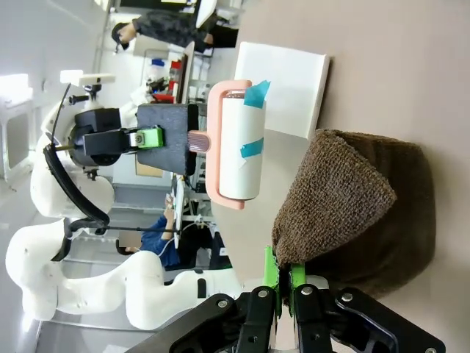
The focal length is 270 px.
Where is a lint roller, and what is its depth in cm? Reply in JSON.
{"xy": [232, 141], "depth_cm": 25.8}
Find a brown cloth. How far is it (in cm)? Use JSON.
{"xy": [356, 217], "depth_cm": 10.9}
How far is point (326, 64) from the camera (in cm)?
27.9
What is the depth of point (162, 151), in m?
0.314
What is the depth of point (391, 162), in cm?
14.3
